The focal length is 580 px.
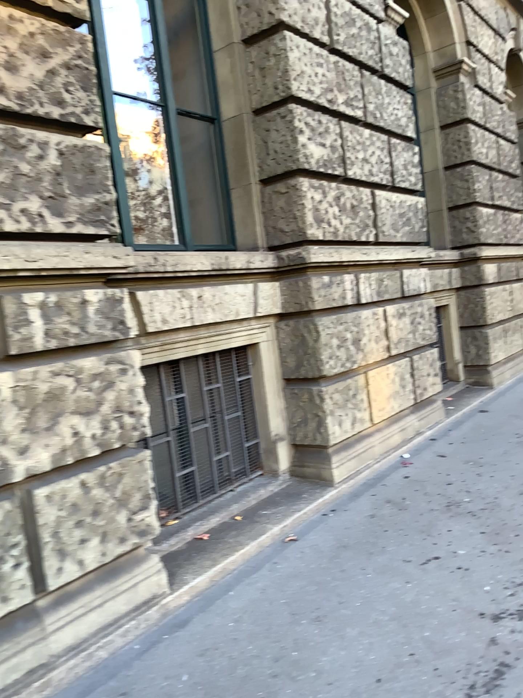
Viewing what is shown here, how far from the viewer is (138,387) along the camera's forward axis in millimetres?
2885

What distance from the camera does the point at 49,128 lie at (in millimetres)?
2568

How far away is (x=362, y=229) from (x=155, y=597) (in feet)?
10.7

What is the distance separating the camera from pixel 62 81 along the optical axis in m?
2.63

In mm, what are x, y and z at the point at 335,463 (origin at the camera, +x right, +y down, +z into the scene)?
(571, 932, 4410)

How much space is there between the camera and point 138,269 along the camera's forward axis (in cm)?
309

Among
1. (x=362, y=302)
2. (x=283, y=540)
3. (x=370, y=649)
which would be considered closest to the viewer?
(x=370, y=649)

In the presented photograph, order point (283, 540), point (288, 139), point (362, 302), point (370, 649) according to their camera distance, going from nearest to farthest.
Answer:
1. point (370, 649)
2. point (283, 540)
3. point (288, 139)
4. point (362, 302)

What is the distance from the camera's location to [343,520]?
12.3 ft

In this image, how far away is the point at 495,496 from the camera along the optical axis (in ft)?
12.8

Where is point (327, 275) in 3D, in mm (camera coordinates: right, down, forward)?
(516, -511, 4473)

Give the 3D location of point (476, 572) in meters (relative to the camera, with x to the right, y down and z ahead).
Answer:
(1.11, 1.19, 2.97)

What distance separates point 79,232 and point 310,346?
6.94ft

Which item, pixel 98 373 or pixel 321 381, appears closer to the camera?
pixel 98 373

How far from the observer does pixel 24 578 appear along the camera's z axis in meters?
2.38

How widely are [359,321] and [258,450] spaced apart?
1.32 metres

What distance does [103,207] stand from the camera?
281 centimetres

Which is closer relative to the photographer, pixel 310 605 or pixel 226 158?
pixel 310 605

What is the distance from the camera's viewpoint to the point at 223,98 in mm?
4332

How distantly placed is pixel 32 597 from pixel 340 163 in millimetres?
3700

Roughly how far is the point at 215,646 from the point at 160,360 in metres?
1.60

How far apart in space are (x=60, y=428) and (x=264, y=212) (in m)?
2.40

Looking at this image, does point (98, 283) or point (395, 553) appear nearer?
point (98, 283)
